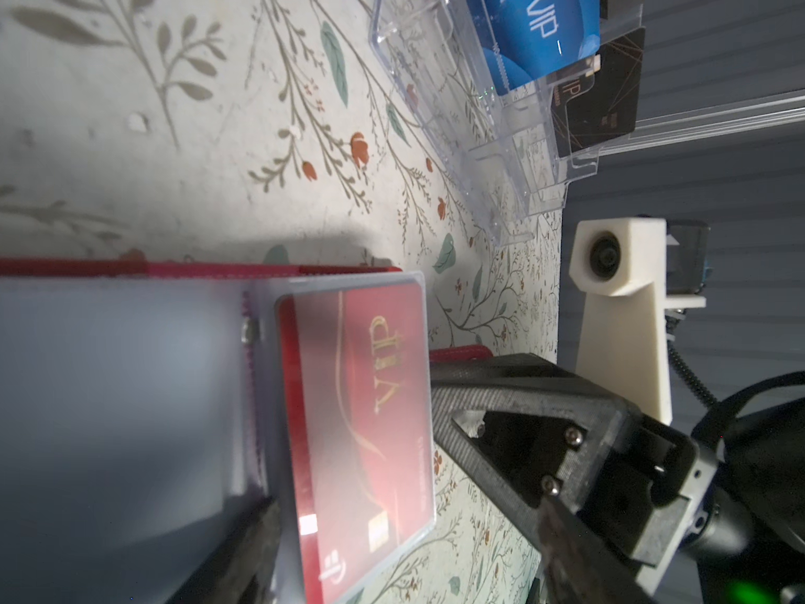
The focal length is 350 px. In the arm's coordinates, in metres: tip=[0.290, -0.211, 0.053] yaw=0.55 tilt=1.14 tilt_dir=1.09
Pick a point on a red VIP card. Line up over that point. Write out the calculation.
Red VIP card: pixel (351, 335)
Where the gripper would land: (347, 497)
Gap right in the image ≈ 0.001 m
Gap up in the image ≈ 0.045 m
Image right, in the arm's axes = (cos(yaw), sin(yaw)) = (cos(0.55), sin(0.55)) = (0.853, 0.523)
Image up, in the arm's axes = (-sin(yaw), cos(yaw)) = (-0.523, 0.853)
Move = gap right × image right + gap up × image up = 0.001 × (0.853, 0.523) + 0.045 × (-0.523, 0.853) = (-0.023, 0.039) m
New position = tip + move = (0.290, -0.211) + (-0.023, 0.039) = (0.267, -0.172) m
Length of the move = √((-0.023)² + 0.039²) = 0.045 m
Already lined up (within 0.02 m)? 0.045 ≥ 0.02, so no
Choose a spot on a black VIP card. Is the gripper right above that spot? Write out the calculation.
Black VIP card: pixel (593, 116)
Where the gripper would land: (347, 497)
Gap right in the image ≈ 0.190 m
Gap up in the image ≈ 0.182 m
Image right, in the arm's axes = (cos(yaw), sin(yaw)) = (cos(0.55), sin(0.55)) = (0.853, 0.523)
Image up, in the arm's axes = (-sin(yaw), cos(yaw)) = (-0.523, 0.853)
Move = gap right × image right + gap up × image up = 0.190 × (0.853, 0.523) + 0.182 × (-0.523, 0.853) = (0.067, 0.255) m
New position = tip + move = (0.290, -0.211) + (0.067, 0.255) = (0.357, 0.044) m
Length of the move = √(0.067² + 0.255²) = 0.264 m
Lined up (within 0.02 m)? 0.264 ≥ 0.02, so no
